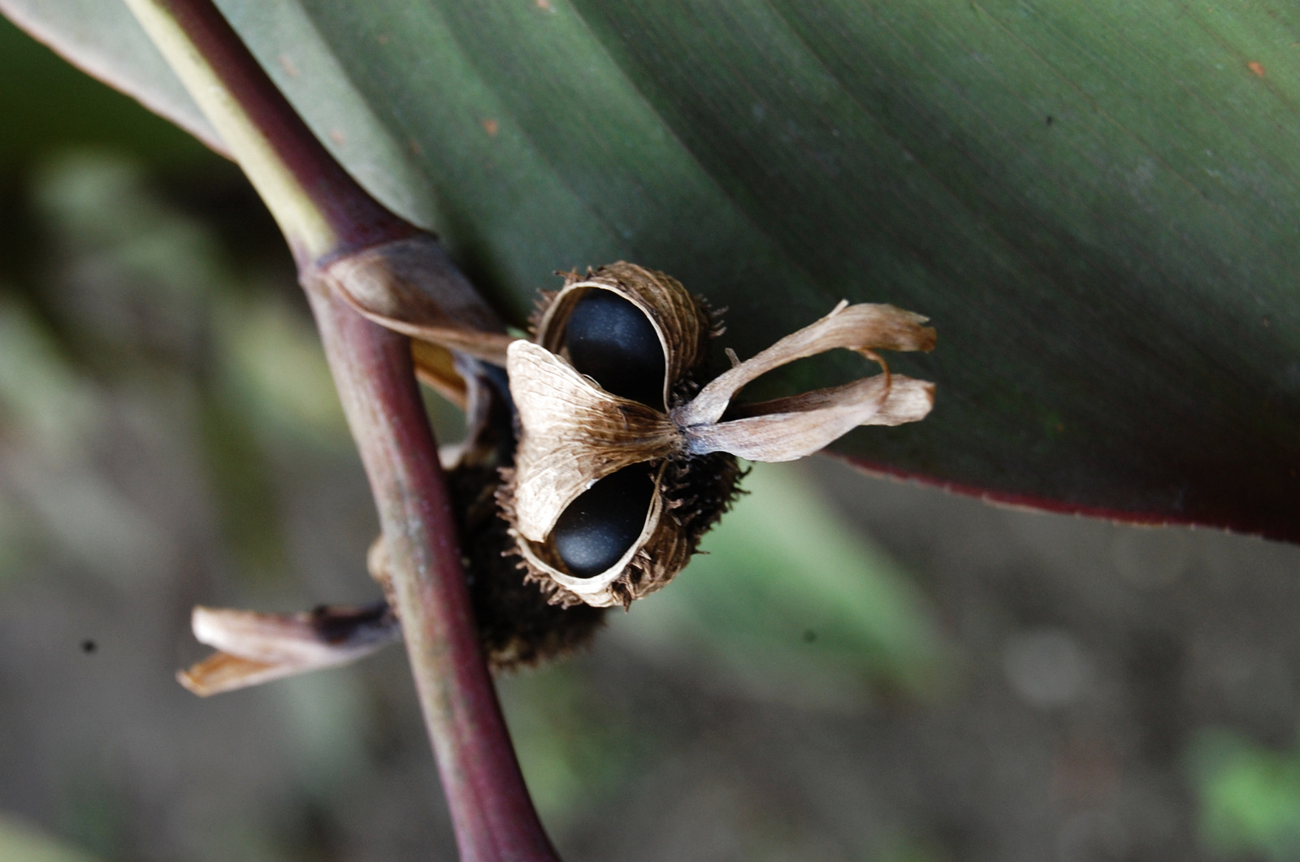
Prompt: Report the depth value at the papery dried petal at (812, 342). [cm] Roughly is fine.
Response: Roughly 6 cm from the viewpoint.

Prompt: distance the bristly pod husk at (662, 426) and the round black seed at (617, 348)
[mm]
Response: I'd say 5 mm.

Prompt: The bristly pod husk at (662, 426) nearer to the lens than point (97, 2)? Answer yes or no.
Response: yes

